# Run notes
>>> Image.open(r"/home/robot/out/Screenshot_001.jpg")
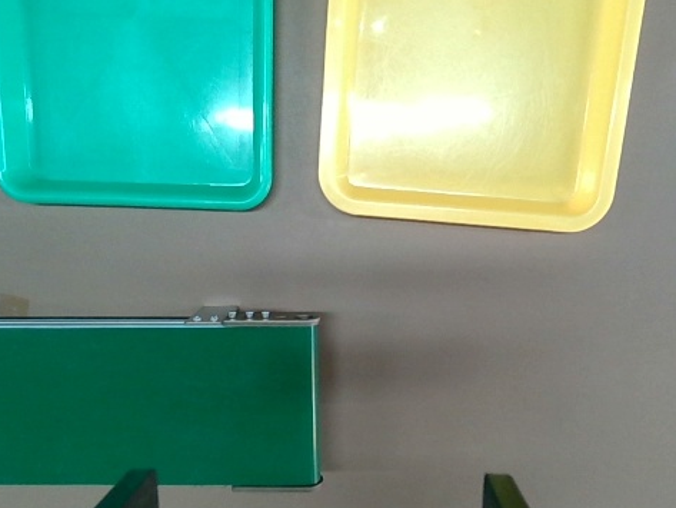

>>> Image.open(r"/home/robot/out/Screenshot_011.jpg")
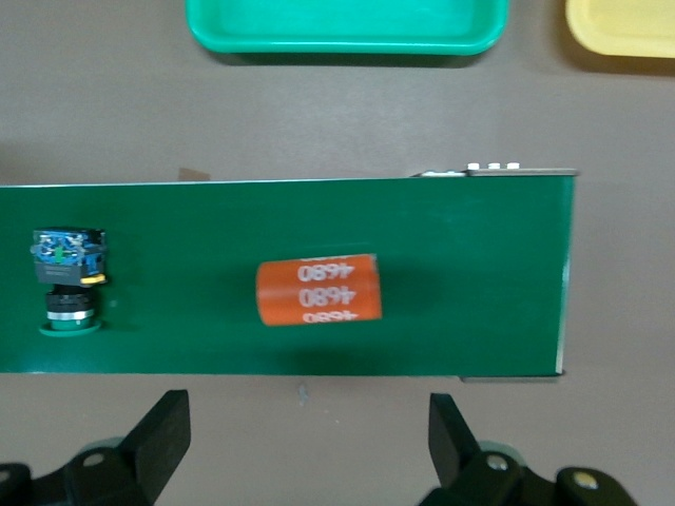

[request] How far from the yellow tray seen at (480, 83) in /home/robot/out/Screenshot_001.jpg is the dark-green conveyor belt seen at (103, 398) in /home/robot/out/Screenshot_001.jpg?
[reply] 44.0 centimetres.
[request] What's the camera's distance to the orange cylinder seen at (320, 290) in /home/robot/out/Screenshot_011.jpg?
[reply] 26.6 centimetres.
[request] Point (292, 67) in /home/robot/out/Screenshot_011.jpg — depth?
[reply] 34.8 centimetres.
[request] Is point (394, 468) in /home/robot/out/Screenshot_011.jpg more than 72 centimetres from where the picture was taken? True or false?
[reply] False.
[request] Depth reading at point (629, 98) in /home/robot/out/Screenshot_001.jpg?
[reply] 50.0 centimetres.
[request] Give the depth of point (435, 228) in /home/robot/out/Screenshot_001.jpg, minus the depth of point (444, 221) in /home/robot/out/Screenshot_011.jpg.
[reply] 23.0 centimetres.
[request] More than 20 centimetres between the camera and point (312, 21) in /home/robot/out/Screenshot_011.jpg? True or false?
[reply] True.
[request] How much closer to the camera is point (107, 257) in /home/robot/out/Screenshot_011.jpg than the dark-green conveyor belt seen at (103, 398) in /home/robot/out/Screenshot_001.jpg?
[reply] 18.2 centimetres.
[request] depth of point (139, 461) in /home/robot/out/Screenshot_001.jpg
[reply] 49.5 centimetres.
